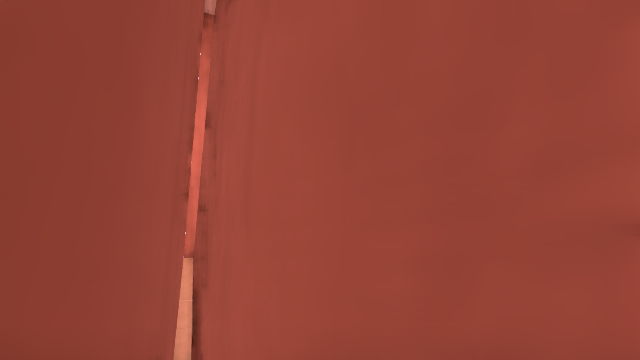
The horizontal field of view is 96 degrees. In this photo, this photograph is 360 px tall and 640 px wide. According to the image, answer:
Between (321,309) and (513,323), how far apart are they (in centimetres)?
14.9

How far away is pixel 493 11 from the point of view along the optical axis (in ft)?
0.35

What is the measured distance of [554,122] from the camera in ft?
0.28

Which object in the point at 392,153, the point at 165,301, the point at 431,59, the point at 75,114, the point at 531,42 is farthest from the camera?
the point at 165,301

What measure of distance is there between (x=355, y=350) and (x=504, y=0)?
0.600ft

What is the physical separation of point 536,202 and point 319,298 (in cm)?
17.1

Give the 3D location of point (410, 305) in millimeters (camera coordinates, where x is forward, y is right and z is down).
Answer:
(133, 41, 57)

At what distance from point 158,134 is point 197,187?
152.46 inches

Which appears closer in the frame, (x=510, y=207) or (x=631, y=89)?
(x=631, y=89)

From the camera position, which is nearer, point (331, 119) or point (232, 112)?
point (331, 119)

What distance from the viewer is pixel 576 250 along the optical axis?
78 millimetres

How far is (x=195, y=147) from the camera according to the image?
3.71 metres

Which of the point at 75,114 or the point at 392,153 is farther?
the point at 392,153

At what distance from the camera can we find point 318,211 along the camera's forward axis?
237 mm

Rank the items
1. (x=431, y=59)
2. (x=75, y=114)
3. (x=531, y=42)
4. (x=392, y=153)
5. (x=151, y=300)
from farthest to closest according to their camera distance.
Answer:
(x=151, y=300) > (x=392, y=153) > (x=431, y=59) > (x=531, y=42) > (x=75, y=114)

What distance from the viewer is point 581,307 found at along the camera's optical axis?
0.08 m

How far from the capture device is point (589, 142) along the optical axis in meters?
0.08

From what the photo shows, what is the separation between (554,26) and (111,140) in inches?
5.55

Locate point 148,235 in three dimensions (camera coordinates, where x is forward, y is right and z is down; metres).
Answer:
(0.201, -0.118, 0.038)

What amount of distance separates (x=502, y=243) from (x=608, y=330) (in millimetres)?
32

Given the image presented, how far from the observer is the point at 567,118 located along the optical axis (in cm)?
8.3

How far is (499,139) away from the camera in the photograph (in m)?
0.10

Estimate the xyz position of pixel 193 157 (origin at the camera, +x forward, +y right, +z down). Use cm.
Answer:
(372.0, -161.1, -28.7)
